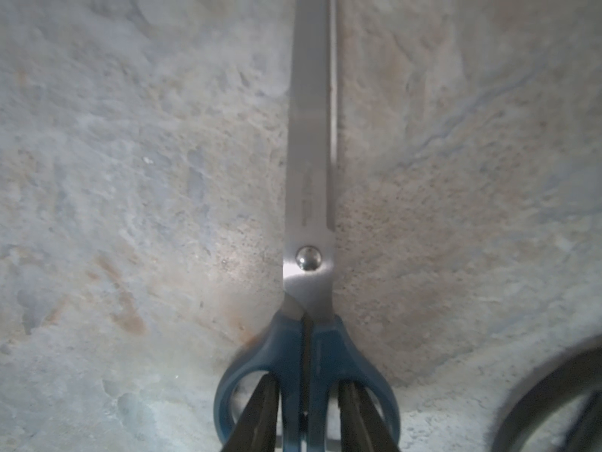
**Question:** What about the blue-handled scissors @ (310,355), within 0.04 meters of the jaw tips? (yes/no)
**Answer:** yes

